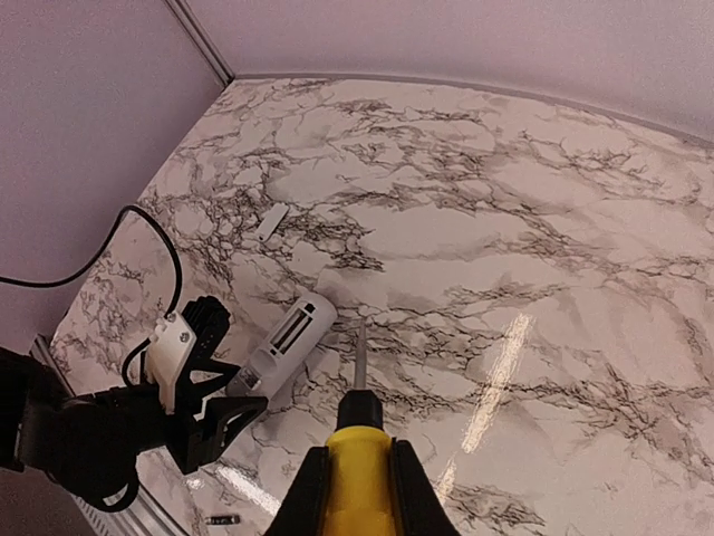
Please report the distance between the lens and point [456, 501]. Tell me briefly.
The camera is separated from point [456, 501] by 28.8 centimeters.
Does the gap between the lens and the yellow-handled screwdriver located at [359, 452] exceed 4 centimeters?
yep
What's the 3D distance the yellow-handled screwdriver located at [359, 452] to point [456, 501]? Tell me briefly.
The real-world distance between the yellow-handled screwdriver located at [359, 452] and point [456, 501] is approximately 27.7 centimeters.
Point [100, 221] is how far from the camera? Tell me briefly.
Along the camera's viewing axis, point [100, 221] is 69.4 centimeters out.
Assess if point [325, 500] is at a larger distance from the camera than point [325, 101].
nope
How far do you reckon point [399, 132] is from point [544, 371]? Tell me briefly.
Measured point to point, point [399, 132] and point [544, 371] are 36.8 centimeters apart.
I want to know how far point [424, 501] is from the camera. Tell me briefly.
The camera is separated from point [424, 501] by 6.4 centimeters.
